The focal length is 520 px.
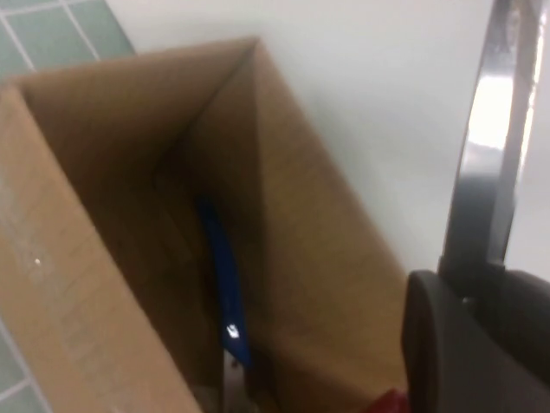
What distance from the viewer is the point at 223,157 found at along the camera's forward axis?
27.6cm

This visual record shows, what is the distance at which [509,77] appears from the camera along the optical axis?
10.5 centimetres

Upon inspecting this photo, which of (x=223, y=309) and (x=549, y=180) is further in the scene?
(x=223, y=309)

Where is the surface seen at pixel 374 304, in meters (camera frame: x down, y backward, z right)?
(0.045, -0.240, 0.046)

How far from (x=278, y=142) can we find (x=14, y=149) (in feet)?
0.404

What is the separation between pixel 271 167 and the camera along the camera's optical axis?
0.843 feet

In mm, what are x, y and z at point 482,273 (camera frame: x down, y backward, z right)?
(14, -113, 45)

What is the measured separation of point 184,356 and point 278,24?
0.182 meters

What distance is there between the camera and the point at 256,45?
0.237 meters

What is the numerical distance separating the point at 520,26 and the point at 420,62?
0.131 m

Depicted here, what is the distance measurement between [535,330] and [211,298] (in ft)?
0.730

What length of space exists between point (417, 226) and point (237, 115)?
0.342ft

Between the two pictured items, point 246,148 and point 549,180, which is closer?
point 549,180

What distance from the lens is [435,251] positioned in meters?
0.257

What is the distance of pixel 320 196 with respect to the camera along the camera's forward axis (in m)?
0.244

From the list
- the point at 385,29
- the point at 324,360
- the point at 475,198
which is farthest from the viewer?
the point at 324,360

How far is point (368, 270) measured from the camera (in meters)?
0.237

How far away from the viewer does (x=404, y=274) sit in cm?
22.6

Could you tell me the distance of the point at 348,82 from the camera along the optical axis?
25.8 centimetres

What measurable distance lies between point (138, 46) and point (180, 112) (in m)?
0.137

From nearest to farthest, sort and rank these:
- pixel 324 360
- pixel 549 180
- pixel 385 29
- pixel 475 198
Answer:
pixel 475 198 < pixel 549 180 < pixel 385 29 < pixel 324 360

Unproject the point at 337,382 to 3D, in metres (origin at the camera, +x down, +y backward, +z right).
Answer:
(0.089, -0.266, 0.032)

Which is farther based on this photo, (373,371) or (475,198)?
(373,371)
